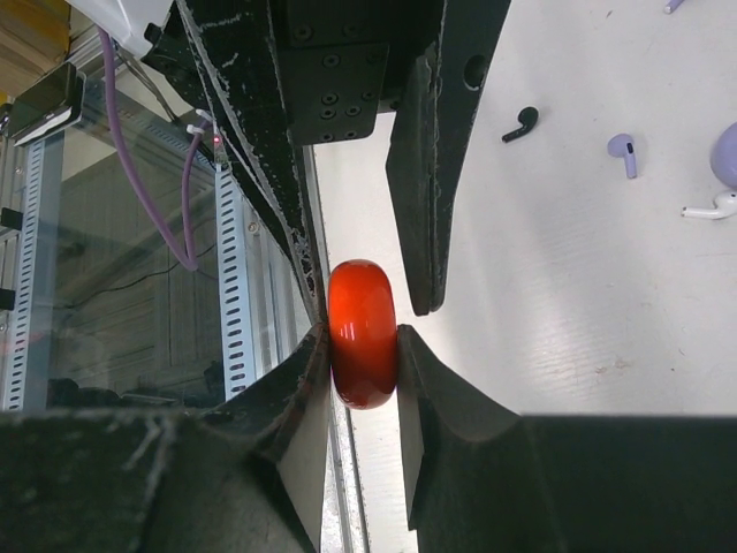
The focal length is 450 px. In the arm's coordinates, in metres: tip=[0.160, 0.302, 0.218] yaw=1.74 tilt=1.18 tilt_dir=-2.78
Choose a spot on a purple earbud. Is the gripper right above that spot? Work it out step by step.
Purple earbud: pixel (623, 151)
Spot straight below the gripper: (365, 332)
Offset right in the image ≈ 0.106 m
Offset up in the image ≈ 0.144 m
Image right, in the arm's axes = (cos(yaw), sin(yaw)) = (cos(1.74), sin(1.74)) = (-0.168, 0.986)
Image up, in the arm's axes = (-sin(yaw), cos(yaw)) = (-0.986, -0.168)
Move = offset right × image right + offset up × image up = 0.106 × (-0.168, 0.986) + 0.144 × (-0.986, -0.168) = (-0.160, 0.080) m
Goal = tip + move = (0.160, 0.302) + (-0.160, 0.080) = (0.000, 0.382) m
Length of the move = √((-0.160)² + 0.080²) = 0.179 m
Lined up (within 0.02 m)? 0.179 ≥ 0.02, so no
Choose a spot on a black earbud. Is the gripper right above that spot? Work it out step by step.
Black earbud: pixel (529, 118)
Spot straight below the gripper: (365, 332)
Offset right in the image ≈ 0.047 m
Offset up in the image ≈ 0.188 m
Image right, in the arm's axes = (cos(yaw), sin(yaw)) = (cos(1.74), sin(1.74)) = (-0.168, 0.986)
Image up, in the arm's axes = (-sin(yaw), cos(yaw)) = (-0.986, -0.168)
Move = offset right × image right + offset up × image up = 0.047 × (-0.168, 0.986) + 0.188 × (-0.986, -0.168) = (-0.193, 0.015) m
Goal = tip + move = (0.160, 0.302) + (-0.193, 0.015) = (-0.033, 0.317) m
Length of the move = √((-0.193)² + 0.015²) = 0.194 m
Lined up (within 0.02 m)? 0.194 ≥ 0.02, so no
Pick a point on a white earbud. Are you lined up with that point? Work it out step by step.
White earbud: pixel (714, 213)
Spot straight below the gripper: (365, 332)
Offset right in the image ≈ 0.151 m
Offset up in the image ≈ 0.092 m
Image right, in the arm's axes = (cos(yaw), sin(yaw)) = (cos(1.74), sin(1.74)) = (-0.168, 0.986)
Image up, in the arm's axes = (-sin(yaw), cos(yaw)) = (-0.986, -0.168)
Move = offset right × image right + offset up × image up = 0.151 × (-0.168, 0.986) + 0.092 × (-0.986, -0.168) = (-0.116, 0.133) m
Goal = tip + move = (0.160, 0.302) + (-0.116, 0.133) = (0.044, 0.435) m
Length of the move = √((-0.116)² + 0.133²) = 0.176 m
Lined up (within 0.02 m)? 0.176 ≥ 0.02, so no
